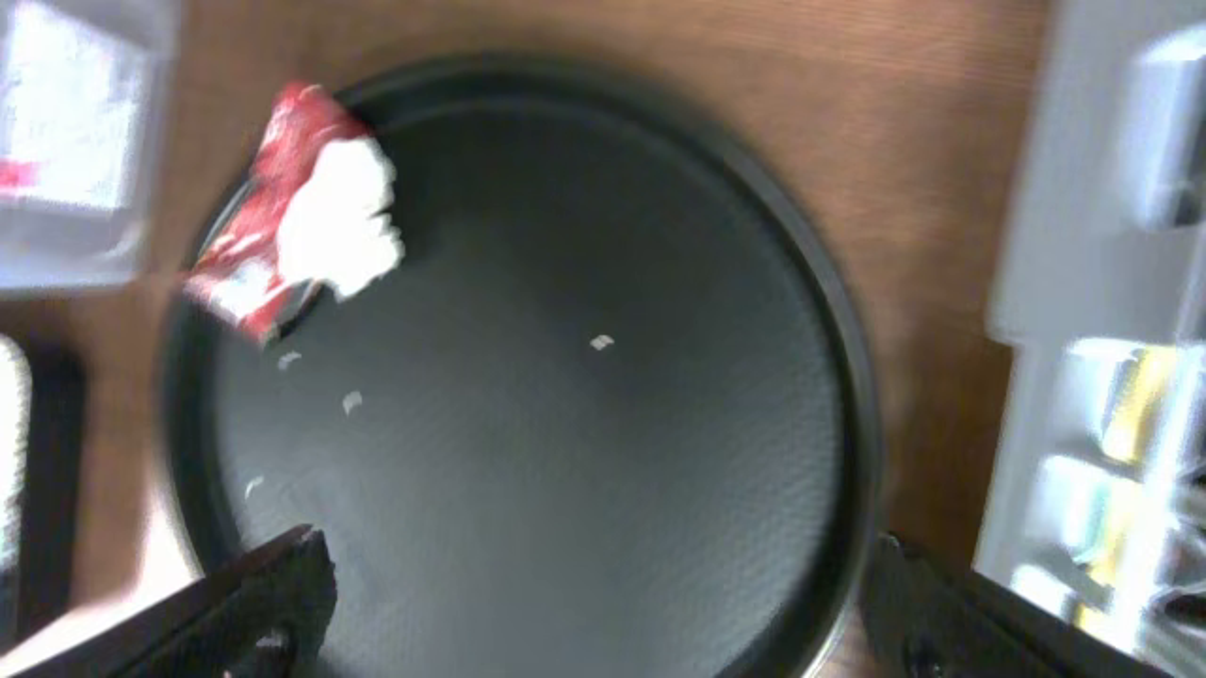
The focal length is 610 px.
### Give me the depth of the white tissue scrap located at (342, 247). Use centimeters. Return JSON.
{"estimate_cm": 28.6}

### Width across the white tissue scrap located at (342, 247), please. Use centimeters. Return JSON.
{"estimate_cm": 4.6}

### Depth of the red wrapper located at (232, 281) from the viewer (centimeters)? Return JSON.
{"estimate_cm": 30.7}

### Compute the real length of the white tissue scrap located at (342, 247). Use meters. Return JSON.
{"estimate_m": 0.071}

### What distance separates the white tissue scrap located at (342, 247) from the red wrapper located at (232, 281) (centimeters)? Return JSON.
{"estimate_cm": 6.9}

